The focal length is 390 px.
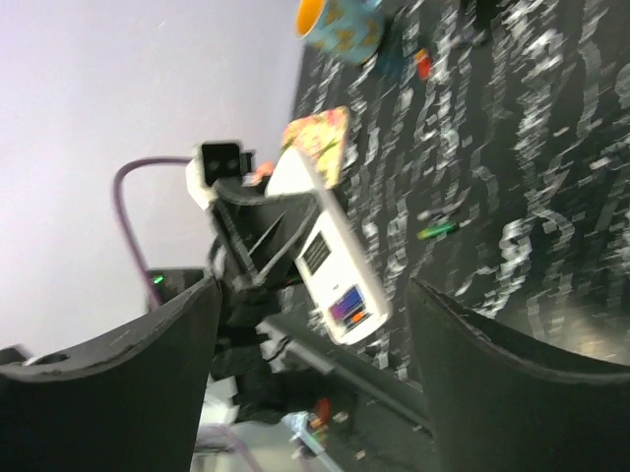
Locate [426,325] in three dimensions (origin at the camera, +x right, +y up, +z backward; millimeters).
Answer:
(34, -27, -120)

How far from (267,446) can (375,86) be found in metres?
0.66

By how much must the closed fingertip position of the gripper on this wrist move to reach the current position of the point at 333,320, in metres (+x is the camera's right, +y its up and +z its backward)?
(0.011, -0.033, -0.105)

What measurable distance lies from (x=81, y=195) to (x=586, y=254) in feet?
2.42

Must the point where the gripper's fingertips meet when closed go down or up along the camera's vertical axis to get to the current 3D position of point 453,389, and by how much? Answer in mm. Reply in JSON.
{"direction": "down", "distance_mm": 19}

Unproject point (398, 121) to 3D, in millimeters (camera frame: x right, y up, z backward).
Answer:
(112, 168, -544)

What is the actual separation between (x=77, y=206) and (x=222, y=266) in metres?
0.49

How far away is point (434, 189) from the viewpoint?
0.47 m

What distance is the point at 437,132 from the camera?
48.0 centimetres

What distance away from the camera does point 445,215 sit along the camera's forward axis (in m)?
0.45

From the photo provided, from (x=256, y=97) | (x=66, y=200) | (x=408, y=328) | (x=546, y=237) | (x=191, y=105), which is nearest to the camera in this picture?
(x=546, y=237)

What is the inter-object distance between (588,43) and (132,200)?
0.70 meters

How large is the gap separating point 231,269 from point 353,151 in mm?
375

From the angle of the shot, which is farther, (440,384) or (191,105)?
(191,105)

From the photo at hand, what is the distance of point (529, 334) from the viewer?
0.35m

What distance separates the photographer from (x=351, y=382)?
54.3 cm

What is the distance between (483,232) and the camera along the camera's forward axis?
1.337ft

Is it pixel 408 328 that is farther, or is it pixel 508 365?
pixel 408 328

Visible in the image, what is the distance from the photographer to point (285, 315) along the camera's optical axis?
72.9 centimetres

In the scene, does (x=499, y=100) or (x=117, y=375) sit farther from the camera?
(x=499, y=100)

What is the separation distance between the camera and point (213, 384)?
19.44 inches

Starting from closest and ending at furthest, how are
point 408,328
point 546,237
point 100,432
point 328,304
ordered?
point 100,432 → point 328,304 → point 546,237 → point 408,328

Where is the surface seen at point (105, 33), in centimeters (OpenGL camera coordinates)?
(-36.9, 35.8, -66.0)

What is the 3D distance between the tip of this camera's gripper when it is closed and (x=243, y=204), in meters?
0.16

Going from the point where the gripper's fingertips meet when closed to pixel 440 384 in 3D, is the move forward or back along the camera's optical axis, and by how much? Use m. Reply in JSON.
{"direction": "back", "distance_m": 0.042}

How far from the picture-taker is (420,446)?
0.43m

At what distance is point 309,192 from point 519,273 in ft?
0.79
